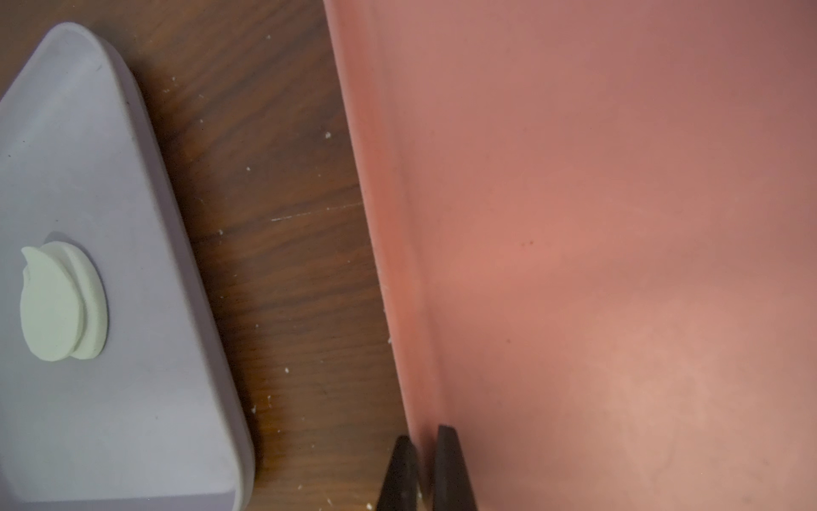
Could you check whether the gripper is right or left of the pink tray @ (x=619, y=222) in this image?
left

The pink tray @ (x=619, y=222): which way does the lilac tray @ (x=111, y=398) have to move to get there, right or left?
right

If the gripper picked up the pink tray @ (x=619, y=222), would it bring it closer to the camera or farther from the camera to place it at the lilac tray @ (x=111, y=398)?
farther

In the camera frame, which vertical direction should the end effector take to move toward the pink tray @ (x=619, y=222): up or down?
up

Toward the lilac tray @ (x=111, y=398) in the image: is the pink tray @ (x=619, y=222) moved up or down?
down

